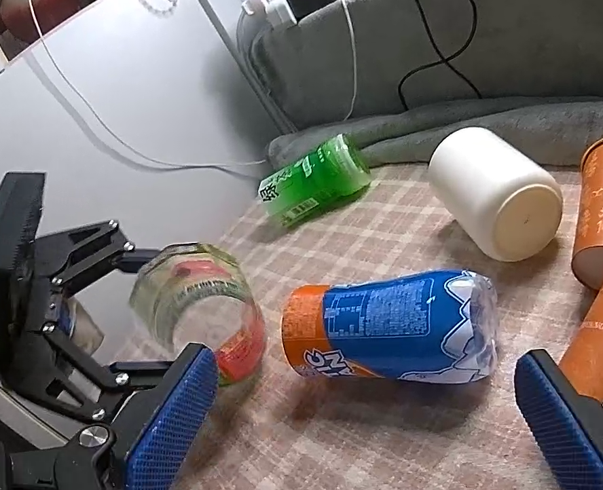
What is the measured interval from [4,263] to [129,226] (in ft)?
1.388

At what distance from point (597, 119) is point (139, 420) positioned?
352 millimetres

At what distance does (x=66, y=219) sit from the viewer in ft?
1.692

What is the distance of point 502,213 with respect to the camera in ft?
0.774

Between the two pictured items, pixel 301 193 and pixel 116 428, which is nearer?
pixel 116 428

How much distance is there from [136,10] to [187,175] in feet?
0.891

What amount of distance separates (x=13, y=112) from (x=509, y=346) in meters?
0.613

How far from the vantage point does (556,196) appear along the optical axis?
233 millimetres

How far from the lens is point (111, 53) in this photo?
516 mm

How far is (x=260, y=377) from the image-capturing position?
32.4 cm

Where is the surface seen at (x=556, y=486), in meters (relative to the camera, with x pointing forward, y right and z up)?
(0.145, 0.115, -0.116)

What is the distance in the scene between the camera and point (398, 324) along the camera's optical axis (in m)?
0.212

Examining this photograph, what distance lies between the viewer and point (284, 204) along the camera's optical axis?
18.23 inches

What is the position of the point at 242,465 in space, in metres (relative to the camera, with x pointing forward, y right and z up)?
(0.262, -0.045, -0.153)

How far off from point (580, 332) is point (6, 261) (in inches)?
10.63

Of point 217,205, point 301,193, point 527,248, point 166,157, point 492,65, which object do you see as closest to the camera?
point 527,248

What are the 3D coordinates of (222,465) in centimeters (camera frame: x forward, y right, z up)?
(27.1, -6.2, -15.9)

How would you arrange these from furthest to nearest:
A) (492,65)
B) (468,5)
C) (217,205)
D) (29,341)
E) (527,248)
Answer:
(217,205) → (492,65) → (468,5) → (527,248) → (29,341)

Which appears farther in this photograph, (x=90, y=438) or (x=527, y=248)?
(x=527, y=248)

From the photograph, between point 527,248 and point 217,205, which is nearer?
point 527,248

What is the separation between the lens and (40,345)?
218 mm

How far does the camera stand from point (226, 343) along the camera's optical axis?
10.34 inches

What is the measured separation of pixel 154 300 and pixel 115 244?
0.064 m
